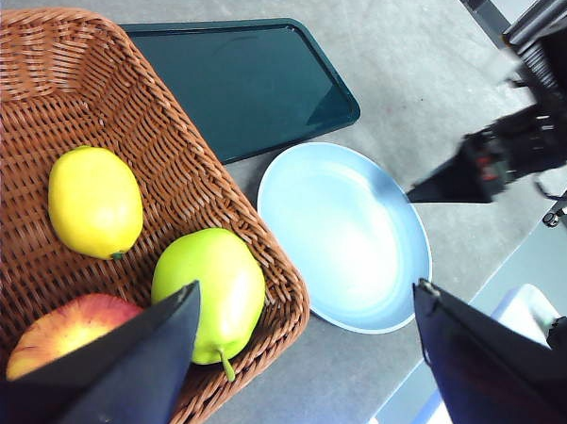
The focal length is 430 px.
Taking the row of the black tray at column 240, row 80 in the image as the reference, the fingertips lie below it.
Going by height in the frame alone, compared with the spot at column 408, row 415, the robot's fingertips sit higher.
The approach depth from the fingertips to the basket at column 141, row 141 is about 21.7 centimeters.
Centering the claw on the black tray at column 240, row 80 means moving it 7.4 centimeters left and 3.9 centimeters up.
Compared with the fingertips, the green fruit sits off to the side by 5.9 centimeters left.
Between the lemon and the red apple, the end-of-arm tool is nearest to the red apple.
